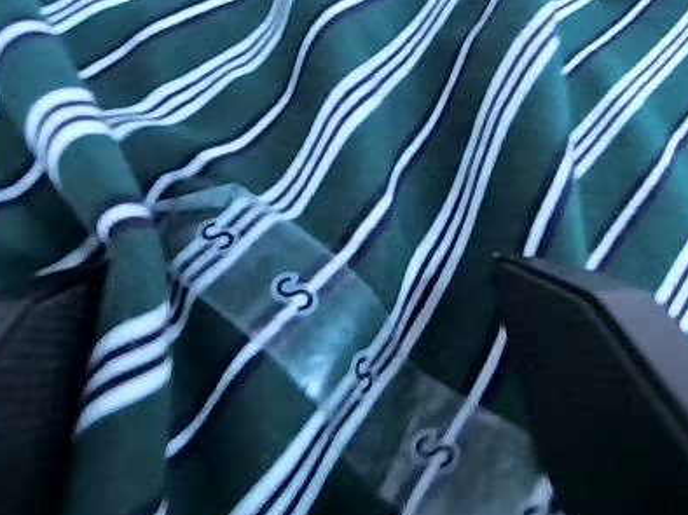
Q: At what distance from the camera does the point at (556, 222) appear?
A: approx. 11.2 centimetres
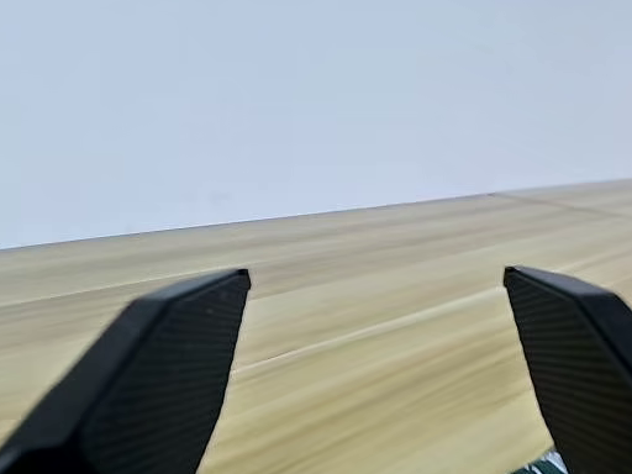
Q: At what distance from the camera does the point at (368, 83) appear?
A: approx. 65.3 centimetres
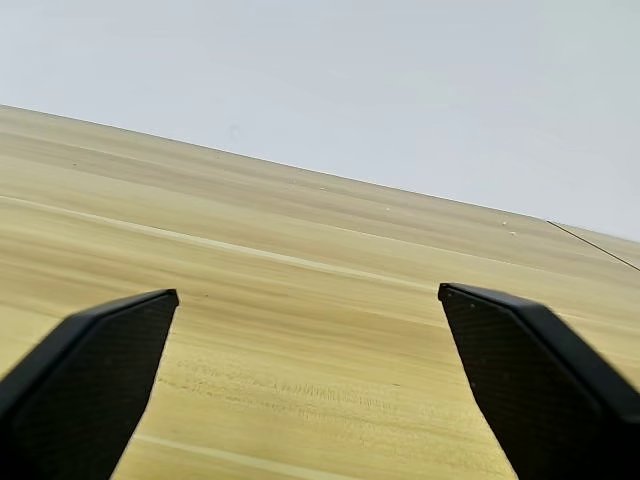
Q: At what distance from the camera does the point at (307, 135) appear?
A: approx. 54.9 centimetres
